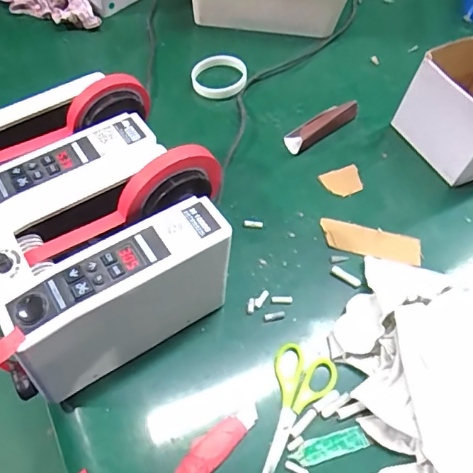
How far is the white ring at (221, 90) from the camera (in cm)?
74.6
